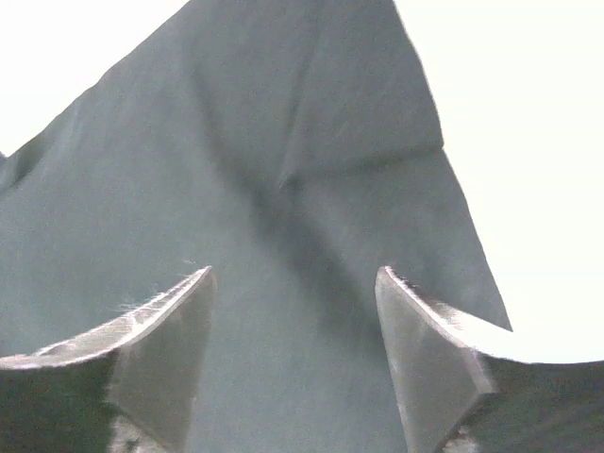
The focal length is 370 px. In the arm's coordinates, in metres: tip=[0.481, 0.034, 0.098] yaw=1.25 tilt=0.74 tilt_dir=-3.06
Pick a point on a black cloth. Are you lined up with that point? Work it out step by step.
Black cloth: at (260, 145)
Going straight down, the gripper lands at: (341, 237)
Error right in the image ~ -0.051 m
Error up in the image ~ 0.055 m
Image right, in the arm's axes = (cos(yaw), sin(yaw)) = (cos(1.25), sin(1.25)) = (0.315, 0.949)
Image up, in the arm's axes = (-sin(yaw), cos(yaw)) = (-0.949, 0.315)
Move = error right * image right + error up * image up = -0.051 * (0.315, 0.949) + 0.055 * (-0.949, 0.315) = (-0.068, -0.031) m
New position = tip + move = (0.481, 0.034) + (-0.068, -0.031) = (0.413, 0.003) m
Length of the move = sqrt((-0.068)**2 + (-0.031)**2) = 0.075 m
Lined up (within 0.02 m)? 0.075 >= 0.02, so no
